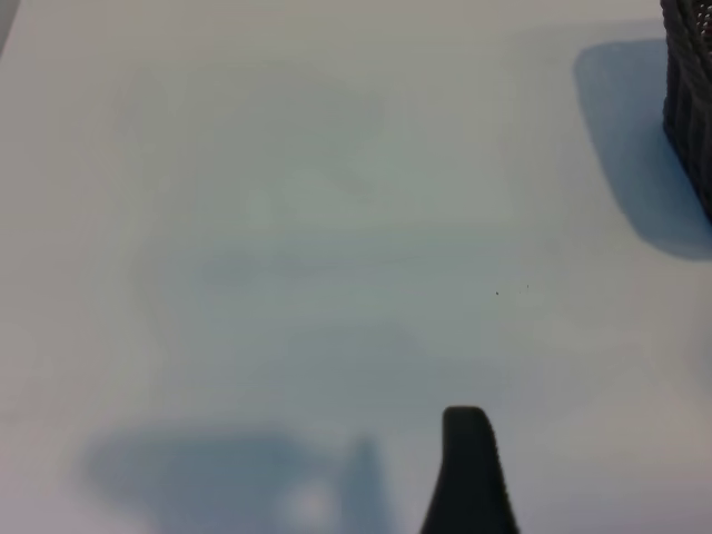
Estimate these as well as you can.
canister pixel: Not found.
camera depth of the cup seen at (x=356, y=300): Not found.
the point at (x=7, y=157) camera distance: 40.7 cm.
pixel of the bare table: (x=278, y=221)
